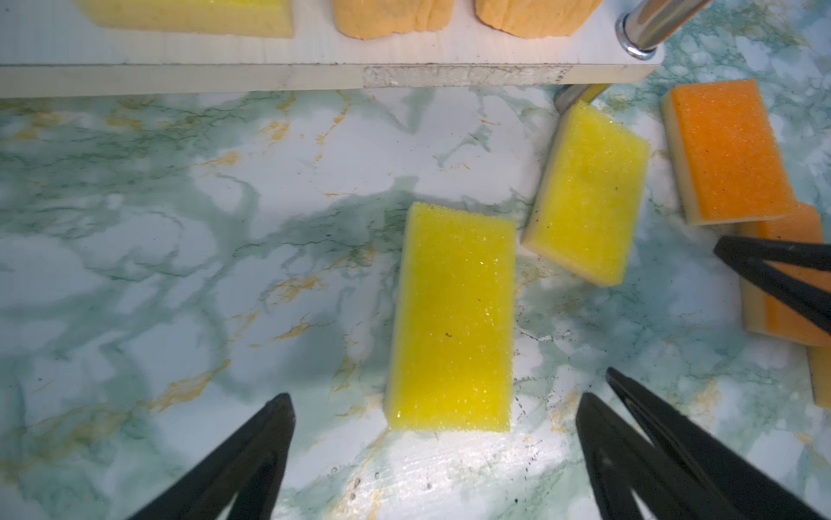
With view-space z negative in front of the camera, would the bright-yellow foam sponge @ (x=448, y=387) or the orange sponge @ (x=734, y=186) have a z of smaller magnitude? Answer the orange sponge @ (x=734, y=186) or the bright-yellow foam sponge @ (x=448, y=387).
The bright-yellow foam sponge

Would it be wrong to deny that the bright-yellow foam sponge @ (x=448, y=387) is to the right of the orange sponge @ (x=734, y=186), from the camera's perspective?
No

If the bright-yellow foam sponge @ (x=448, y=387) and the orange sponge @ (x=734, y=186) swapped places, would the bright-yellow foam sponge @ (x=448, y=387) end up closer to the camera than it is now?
No

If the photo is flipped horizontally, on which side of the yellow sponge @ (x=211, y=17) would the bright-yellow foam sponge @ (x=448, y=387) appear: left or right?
Left

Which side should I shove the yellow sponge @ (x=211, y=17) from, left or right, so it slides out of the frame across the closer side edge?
Right

